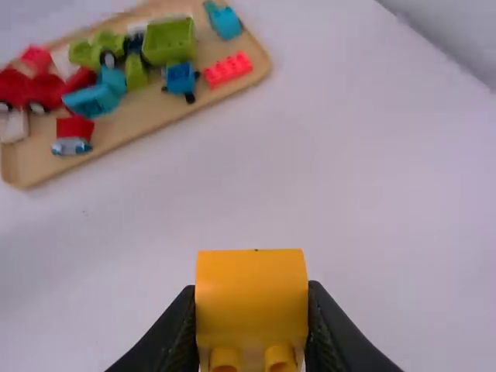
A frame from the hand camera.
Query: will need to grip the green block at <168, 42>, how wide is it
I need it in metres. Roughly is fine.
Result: approx. 0.07 m
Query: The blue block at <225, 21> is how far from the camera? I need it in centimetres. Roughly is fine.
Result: approx. 43 cm
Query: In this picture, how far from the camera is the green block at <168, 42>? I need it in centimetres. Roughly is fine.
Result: approx. 42 cm
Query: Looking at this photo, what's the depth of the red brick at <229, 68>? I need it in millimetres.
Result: approx. 407 mm
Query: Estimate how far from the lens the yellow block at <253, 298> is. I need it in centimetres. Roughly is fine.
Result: approx. 8 cm
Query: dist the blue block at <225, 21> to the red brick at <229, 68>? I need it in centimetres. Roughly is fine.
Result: approx. 8 cm
